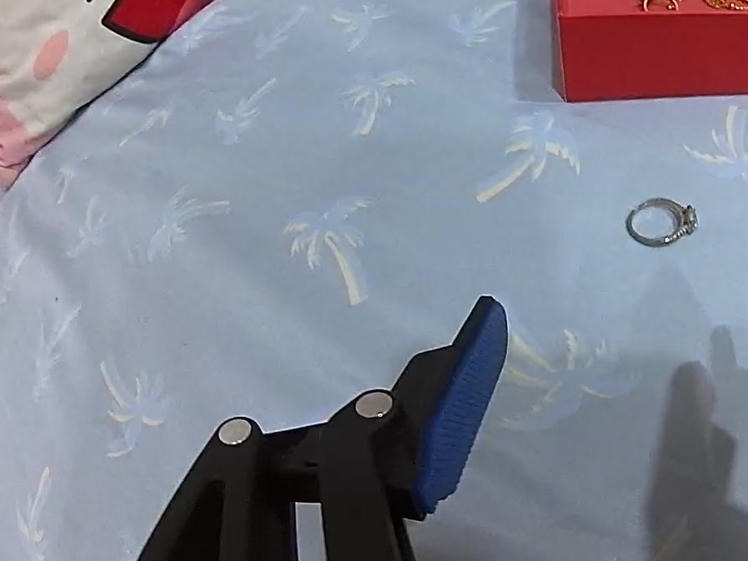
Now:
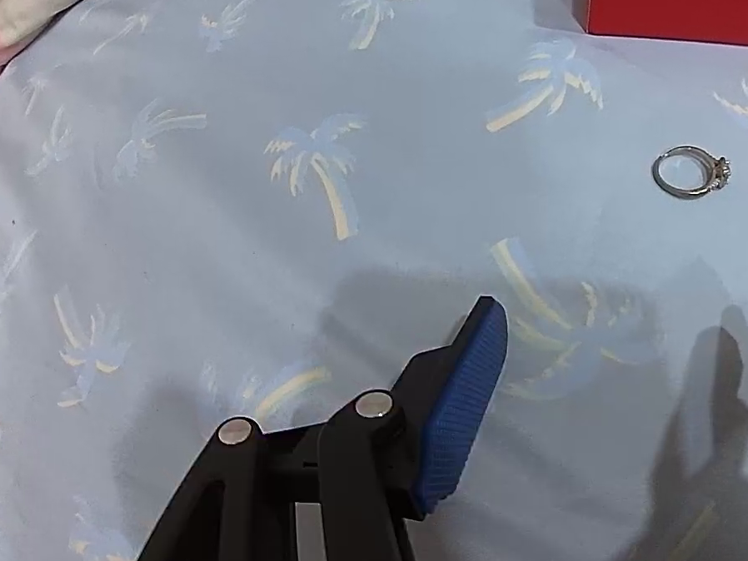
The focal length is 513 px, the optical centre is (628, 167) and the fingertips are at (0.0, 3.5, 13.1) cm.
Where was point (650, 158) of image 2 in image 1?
[623, 213]
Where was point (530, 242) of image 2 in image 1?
[516, 297]
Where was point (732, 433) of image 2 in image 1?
[715, 459]
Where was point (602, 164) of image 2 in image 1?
[580, 222]
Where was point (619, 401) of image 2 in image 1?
[602, 431]
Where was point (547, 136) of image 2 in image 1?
[530, 202]
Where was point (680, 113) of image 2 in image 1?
[652, 169]
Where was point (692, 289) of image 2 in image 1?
[665, 328]
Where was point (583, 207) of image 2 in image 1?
[563, 263]
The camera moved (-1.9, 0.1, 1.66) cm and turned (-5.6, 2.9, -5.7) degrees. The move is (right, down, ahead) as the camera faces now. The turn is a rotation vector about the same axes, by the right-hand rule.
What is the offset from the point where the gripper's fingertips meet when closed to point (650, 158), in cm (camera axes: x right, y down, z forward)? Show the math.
In image 1: (623, 213)
Lens distortion: small
With the camera's turn undone = (623, 213) rotated by (5.6, -2.9, 5.7) degrees = (595, 161)
Parallax in x = 595 − 650 = -55 px
Pixels from centre = 595 − 628 = -33 px
Depth = (focal length × move right − pixels from centre × move ahead) / parallax = (513 × (-1.9) − (-33) × 1.66) / (-55) = (-974.7 − (-54.78)) / (-55) = -919.92 / (-55) = 16.7 cm
Right of the camera = (x − centre x) × depth / focal length = (650 − 628) × 16.7 / 513 = 0.7 cm
Down from the camera = (y − centre y) × depth / focal length = (158 − 167) × 16.7 / 513 = -0.3 cm
Offset = (right, down, depth) − fingertips = (0.7, -0.3, 16.7) − (0.0, 3.5, 13.1) = (0.7, -3.8, 3.6) cm
Between the fingers? no
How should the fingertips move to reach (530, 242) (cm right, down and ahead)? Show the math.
In image 1: (516, 297)
Lens distortion: small
With the camera's turn undone = (516, 297) rotated by (5.6, -2.9, 5.7) degrees = (481, 233)
Parallax in x = 481 − 530 = -49 px
Pixels from centre = 481 − 628 = -147 px
Depth = (focal length × move right − pixels from centre × move ahead) / parallax = (513 × (-1.9) − (-147) × 1.66) / (-49) = (-974.7 − (-244.02)) / (-49) = -730.68 / (-49) = 14.9 cm
Right of the camera = (x − centre x) × depth / focal length = (530 − 628) × 14.9 / 513 = -2.8 cm
Down from the camera = (y − centre y) × depth / focal length = (242 − 167) × 14.9 / 513 = 2.2 cm
Offset = (right, down, depth) − fingertips = (-2.8, 2.2, 14.9) − (0.0, 3.5, 13.1) = (-2.8, -1.3, 1.8) cm
Between the fingers? no
